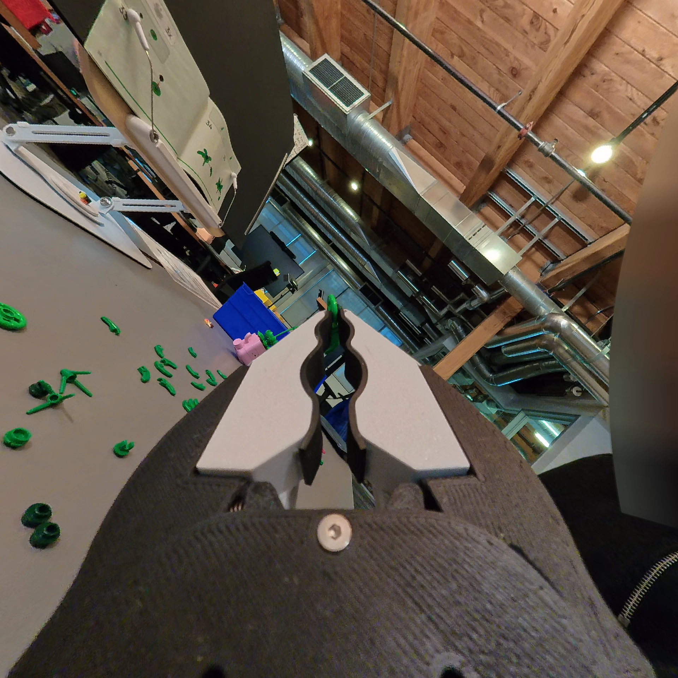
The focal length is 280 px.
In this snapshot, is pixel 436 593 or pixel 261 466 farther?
pixel 261 466

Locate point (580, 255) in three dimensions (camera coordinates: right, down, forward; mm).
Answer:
(2206, -762, 2596)

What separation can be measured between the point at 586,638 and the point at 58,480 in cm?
17.4

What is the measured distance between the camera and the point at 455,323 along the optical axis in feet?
14.025

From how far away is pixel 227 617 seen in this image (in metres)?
0.041

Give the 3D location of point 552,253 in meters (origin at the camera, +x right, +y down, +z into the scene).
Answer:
(2.288, -0.923, 3.053)

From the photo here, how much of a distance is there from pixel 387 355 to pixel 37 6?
1866 millimetres

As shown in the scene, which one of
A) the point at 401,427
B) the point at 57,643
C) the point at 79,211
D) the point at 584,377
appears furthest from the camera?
the point at 584,377

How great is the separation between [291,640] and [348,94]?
3.738m

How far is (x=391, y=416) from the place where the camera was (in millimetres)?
77

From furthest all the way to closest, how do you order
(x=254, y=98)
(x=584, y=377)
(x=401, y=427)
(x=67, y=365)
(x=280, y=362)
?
(x=584, y=377)
(x=254, y=98)
(x=67, y=365)
(x=280, y=362)
(x=401, y=427)

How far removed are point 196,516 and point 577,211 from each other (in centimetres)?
360.9

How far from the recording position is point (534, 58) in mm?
2114

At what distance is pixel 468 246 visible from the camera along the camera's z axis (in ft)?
9.179

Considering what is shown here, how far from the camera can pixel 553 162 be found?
2508mm

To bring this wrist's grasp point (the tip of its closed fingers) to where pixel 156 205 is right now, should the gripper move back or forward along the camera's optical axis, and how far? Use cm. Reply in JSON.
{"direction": "forward", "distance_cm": 32.3}

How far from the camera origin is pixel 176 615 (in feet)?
0.135

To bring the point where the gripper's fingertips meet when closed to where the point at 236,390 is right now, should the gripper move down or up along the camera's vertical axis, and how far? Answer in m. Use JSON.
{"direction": "down", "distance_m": 0.030}

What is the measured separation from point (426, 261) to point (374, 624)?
16.181ft

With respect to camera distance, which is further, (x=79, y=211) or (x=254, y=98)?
(x=254, y=98)

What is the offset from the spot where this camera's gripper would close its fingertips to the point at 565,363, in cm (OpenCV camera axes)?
(210.1, 23.9, 249.0)

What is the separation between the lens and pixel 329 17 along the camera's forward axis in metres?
3.040

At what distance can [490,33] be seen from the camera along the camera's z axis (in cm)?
221.0

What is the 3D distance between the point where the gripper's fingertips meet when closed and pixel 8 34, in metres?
4.890

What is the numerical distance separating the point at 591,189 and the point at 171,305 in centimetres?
259.0

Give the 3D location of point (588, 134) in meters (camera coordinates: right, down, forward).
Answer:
(1.902, -1.558, 2.169)

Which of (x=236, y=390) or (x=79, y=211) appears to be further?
(x=79, y=211)
